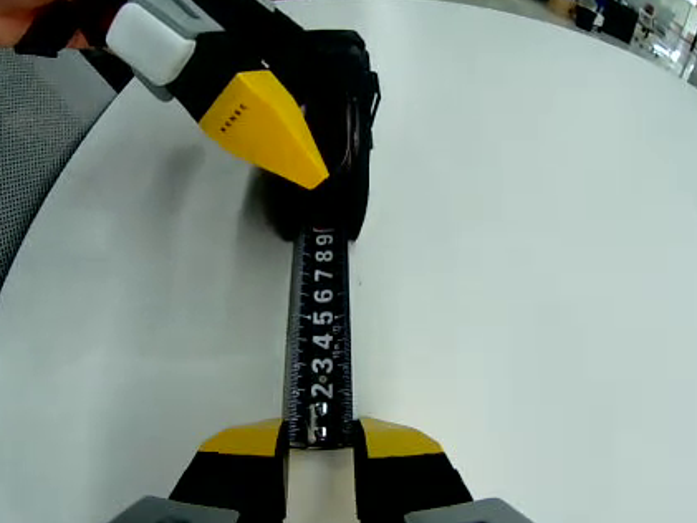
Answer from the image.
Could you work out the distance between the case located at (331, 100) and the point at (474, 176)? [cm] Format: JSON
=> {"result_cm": 11.5}
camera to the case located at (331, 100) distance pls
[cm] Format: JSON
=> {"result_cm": 12.5}
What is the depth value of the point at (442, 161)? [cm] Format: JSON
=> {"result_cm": 20.9}
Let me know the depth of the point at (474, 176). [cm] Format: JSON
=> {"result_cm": 20.4}
